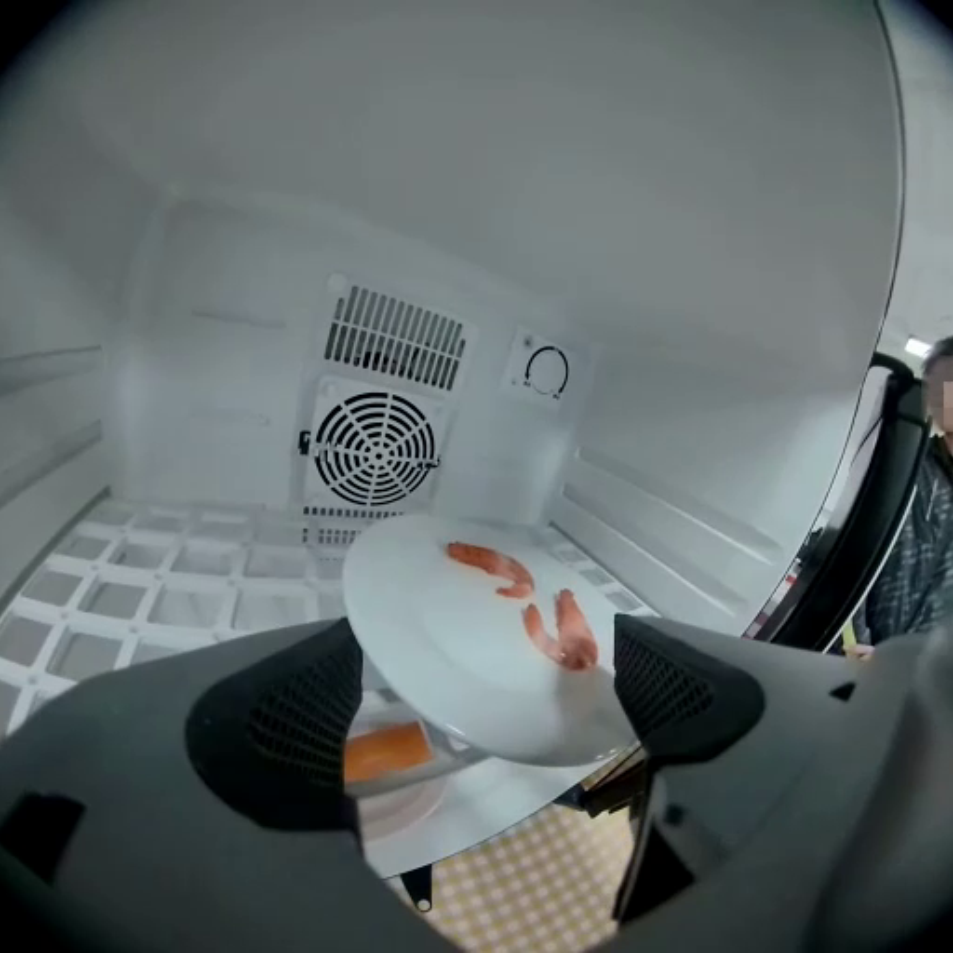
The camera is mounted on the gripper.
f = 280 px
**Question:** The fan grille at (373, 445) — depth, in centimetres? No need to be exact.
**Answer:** Approx. 17 cm

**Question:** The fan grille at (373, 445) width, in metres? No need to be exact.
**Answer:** Approx. 0.08 m

